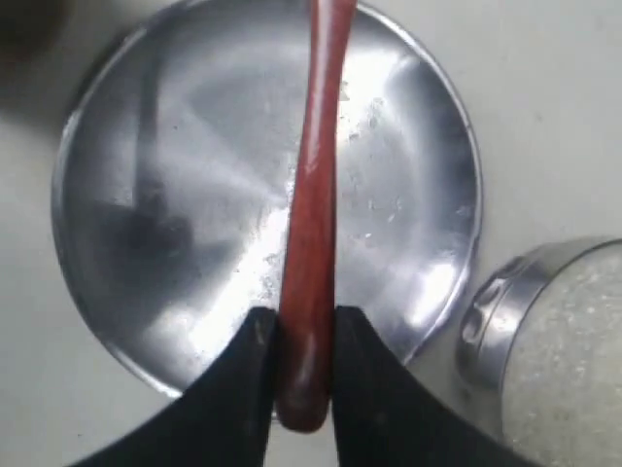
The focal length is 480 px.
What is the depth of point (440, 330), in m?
0.255
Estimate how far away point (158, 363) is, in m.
0.214
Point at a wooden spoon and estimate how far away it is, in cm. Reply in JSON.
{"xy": [307, 292], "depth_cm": 10.7}
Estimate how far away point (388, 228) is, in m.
0.253
